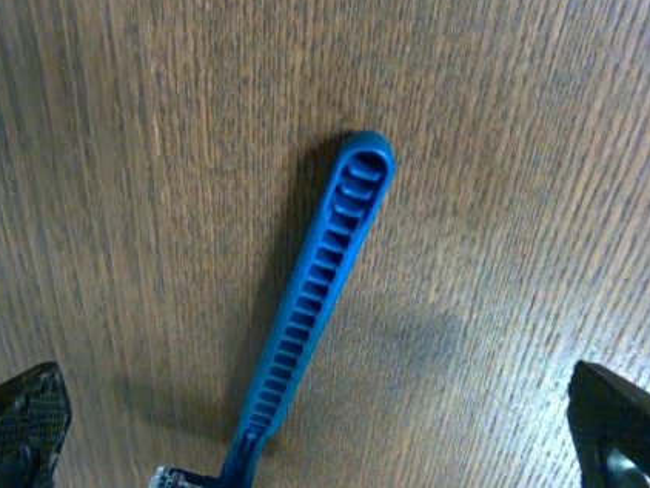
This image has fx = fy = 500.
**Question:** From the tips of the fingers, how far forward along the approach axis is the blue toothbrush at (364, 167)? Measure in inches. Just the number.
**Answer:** 0.7

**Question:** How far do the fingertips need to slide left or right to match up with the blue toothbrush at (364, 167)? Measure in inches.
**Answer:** right: 0.4

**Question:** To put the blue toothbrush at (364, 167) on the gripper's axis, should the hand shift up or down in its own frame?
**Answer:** up

